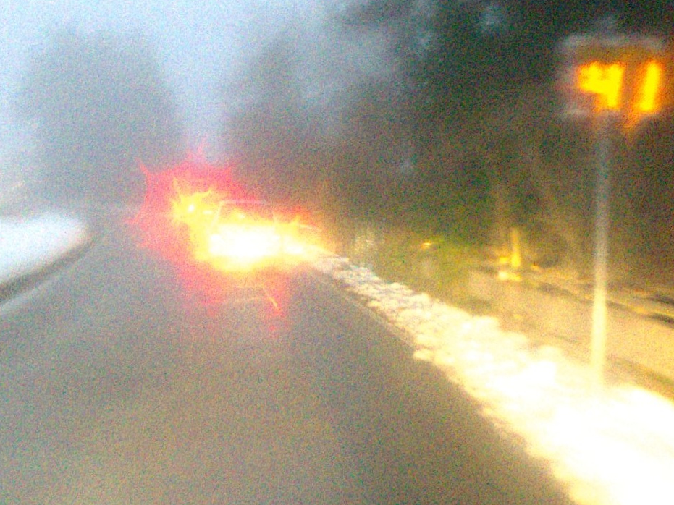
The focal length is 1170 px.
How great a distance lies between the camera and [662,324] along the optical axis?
8.81m

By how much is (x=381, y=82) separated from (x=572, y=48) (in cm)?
1169

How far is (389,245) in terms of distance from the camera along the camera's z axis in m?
22.6

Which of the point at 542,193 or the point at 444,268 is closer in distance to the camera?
the point at 542,193

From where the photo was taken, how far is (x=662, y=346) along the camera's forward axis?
881 cm

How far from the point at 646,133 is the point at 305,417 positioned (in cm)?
310

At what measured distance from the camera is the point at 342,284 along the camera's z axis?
20.7 metres

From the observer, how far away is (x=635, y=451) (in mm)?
6824

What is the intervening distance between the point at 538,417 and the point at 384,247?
14535 mm

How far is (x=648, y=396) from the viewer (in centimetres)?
858

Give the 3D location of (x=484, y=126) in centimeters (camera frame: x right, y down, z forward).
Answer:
(161, -131, 1269)

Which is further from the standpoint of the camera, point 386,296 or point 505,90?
point 386,296

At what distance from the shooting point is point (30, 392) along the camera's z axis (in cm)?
856

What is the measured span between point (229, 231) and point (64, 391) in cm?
1432

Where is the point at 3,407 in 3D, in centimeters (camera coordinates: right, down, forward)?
(-239, 106, 841)

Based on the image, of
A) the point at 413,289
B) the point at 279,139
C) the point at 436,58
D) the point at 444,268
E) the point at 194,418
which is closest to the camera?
the point at 194,418

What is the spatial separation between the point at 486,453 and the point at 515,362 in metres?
3.27

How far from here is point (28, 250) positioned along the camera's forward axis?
28934 millimetres

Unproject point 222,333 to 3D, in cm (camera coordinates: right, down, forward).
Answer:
(-130, 88, 1331)

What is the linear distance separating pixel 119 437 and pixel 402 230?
13.9 metres

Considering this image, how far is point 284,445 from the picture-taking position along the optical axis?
24.5 feet

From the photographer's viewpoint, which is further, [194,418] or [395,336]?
[395,336]

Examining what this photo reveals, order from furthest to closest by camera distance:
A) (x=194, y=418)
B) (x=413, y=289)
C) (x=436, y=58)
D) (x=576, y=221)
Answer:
(x=413, y=289) → (x=436, y=58) → (x=576, y=221) → (x=194, y=418)
